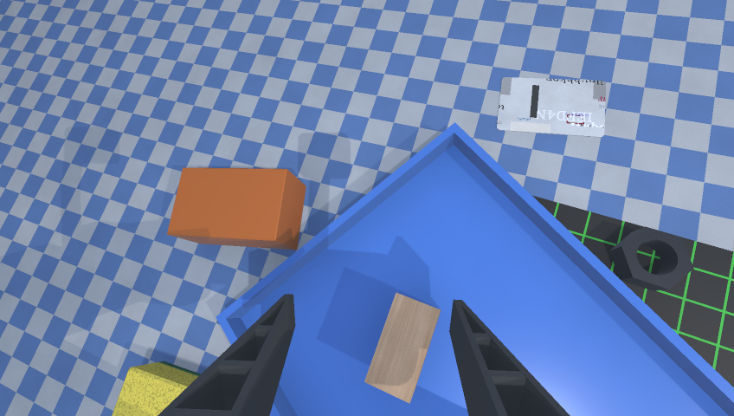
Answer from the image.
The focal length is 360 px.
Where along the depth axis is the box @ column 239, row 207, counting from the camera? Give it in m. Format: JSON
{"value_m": 0.300}
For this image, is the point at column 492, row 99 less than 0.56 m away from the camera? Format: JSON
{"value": true}
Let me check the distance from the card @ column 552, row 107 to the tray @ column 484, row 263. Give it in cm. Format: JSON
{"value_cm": 15.2}
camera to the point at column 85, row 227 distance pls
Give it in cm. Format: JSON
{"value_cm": 38.4}
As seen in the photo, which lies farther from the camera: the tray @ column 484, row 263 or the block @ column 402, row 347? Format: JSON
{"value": "tray"}
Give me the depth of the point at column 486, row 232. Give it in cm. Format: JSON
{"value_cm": 29.5}
